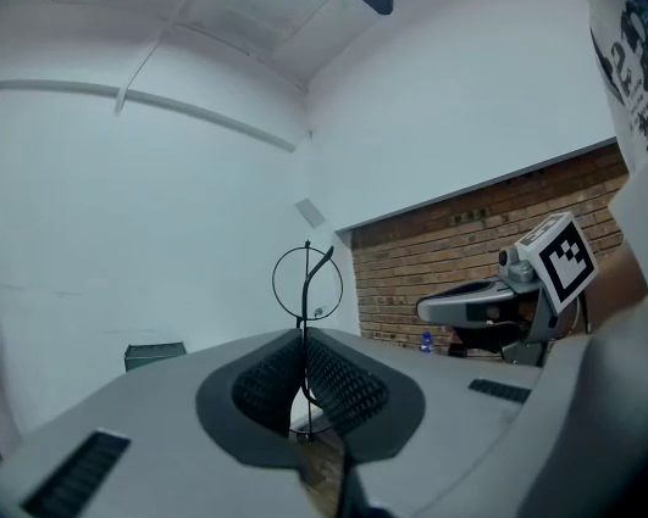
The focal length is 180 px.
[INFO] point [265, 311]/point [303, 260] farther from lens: Point [303, 260]
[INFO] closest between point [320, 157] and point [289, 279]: Point [289, 279]
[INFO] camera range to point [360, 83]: 1.29 m
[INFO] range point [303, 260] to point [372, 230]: 0.57 m
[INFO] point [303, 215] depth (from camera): 1.35 m
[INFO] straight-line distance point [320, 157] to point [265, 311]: 1.30 m
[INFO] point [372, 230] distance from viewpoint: 1.39 m
